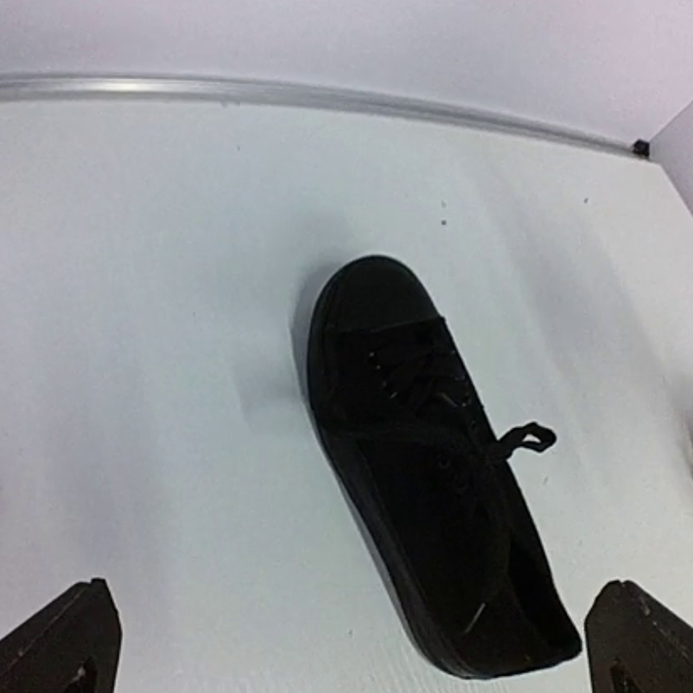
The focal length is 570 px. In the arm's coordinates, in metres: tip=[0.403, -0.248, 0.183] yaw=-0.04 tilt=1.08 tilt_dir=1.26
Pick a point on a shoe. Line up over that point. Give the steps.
Shoe: pixel (416, 455)
Spot straight below the gripper: (187, 632)
Offset right in the picture ≈ 0.101 m
Offset up in the picture ≈ 0.094 m
Picture right, in the arm's axes = (cos(yaw), sin(yaw)) = (cos(-0.04), sin(-0.04)) = (0.999, -0.040)
Picture up, in the arm's axes = (-sin(yaw), cos(yaw)) = (0.040, 0.999)
Move = offset right × picture right + offset up × picture up = 0.101 × (0.999, -0.040) + 0.094 × (0.040, 0.999) = (0.105, 0.090) m
Target = tip + move = (0.403, -0.248) + (0.105, 0.090) = (0.508, -0.158) m
Distance to move = √(0.105² + 0.090²) = 0.138 m
Lined up already (within 0.02 m)? 0.138 ≥ 0.02, so no
